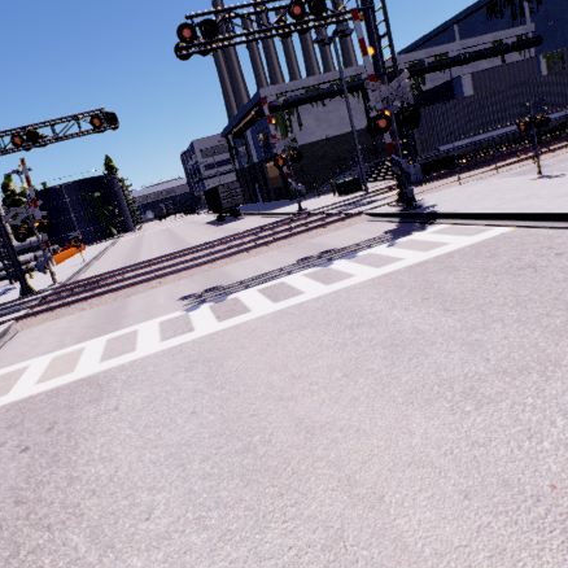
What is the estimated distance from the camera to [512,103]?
26.0 m

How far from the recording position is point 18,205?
74.5 meters

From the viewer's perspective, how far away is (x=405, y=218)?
1619 centimetres

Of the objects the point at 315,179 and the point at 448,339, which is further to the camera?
the point at 315,179

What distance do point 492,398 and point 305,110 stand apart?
39.8m

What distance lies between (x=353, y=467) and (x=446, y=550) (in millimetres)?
1124

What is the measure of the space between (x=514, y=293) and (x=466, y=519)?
190 inches

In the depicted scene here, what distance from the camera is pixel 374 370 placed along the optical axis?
5.90 meters

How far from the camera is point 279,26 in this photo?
15.0m

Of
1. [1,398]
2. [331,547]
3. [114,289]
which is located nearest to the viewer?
[331,547]

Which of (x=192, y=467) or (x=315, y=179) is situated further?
(x=315, y=179)

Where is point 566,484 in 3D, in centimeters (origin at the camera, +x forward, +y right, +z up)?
(352, 217, -155)

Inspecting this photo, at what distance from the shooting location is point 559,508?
131 inches

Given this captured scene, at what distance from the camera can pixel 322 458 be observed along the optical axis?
4.41 meters

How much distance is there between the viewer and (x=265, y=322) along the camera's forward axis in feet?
29.2

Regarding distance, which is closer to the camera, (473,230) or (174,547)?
(174,547)

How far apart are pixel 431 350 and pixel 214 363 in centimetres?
360

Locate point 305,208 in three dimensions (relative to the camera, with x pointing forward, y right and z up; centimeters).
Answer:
(2804, 132, 518)

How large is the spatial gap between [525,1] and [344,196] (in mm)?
34998

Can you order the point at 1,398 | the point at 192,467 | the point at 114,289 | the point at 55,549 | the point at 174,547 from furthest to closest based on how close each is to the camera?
1. the point at 114,289
2. the point at 1,398
3. the point at 192,467
4. the point at 55,549
5. the point at 174,547

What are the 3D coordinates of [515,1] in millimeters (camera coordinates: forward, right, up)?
(45800, 24533, 30330)

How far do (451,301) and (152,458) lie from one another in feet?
18.0

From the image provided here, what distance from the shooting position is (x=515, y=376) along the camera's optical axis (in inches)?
198
